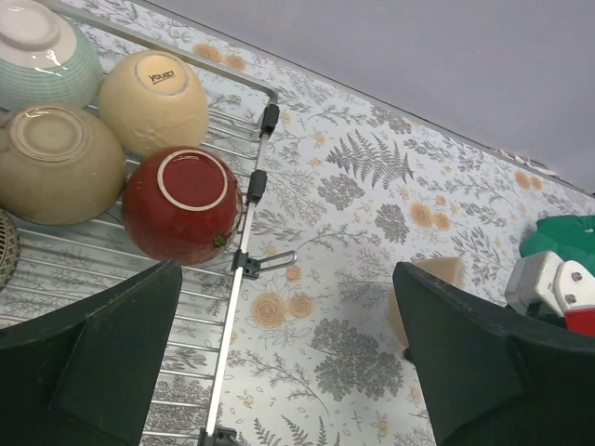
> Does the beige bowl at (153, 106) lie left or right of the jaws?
Left!
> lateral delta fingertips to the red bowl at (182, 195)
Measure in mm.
Probably 89 millimeters to the left.
